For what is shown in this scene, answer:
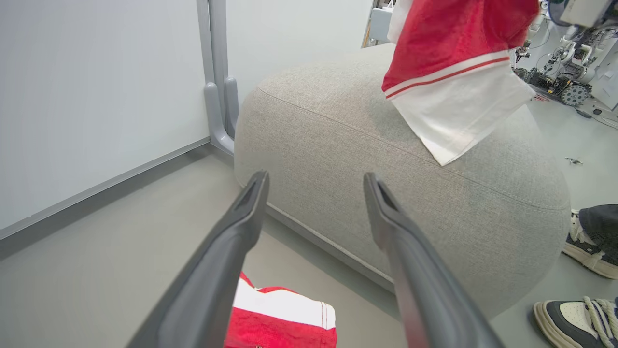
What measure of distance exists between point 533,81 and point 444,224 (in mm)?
3351

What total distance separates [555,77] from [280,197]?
3384 mm

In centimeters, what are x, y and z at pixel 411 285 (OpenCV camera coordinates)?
(2.7, 3.2, 6.3)

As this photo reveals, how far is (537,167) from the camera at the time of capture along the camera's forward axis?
0.304m

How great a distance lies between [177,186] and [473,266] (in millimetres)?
660

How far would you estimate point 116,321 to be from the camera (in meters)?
0.373

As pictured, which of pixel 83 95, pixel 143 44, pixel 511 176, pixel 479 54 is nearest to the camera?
pixel 479 54

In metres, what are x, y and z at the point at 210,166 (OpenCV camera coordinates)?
(-0.297, 0.001, 0.705)

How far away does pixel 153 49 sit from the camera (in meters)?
0.472

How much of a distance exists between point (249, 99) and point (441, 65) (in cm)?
30.6

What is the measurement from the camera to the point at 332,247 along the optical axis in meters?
0.444

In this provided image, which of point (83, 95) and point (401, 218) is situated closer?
point (401, 218)

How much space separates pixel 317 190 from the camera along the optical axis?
15.17 inches

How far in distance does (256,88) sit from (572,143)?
6.931 ft

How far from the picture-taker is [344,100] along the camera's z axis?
1.237ft

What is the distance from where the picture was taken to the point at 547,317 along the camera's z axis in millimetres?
455

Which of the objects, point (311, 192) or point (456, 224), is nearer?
point (456, 224)

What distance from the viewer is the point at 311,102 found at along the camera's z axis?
0.381 m

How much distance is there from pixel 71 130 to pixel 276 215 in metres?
0.414

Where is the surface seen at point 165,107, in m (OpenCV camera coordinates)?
(-0.340, -0.139, 0.550)

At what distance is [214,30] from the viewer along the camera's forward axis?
0.578m

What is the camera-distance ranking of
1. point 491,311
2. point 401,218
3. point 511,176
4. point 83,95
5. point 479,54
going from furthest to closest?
point 83,95
point 491,311
point 511,176
point 479,54
point 401,218

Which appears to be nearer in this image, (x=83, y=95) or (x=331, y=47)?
(x=83, y=95)
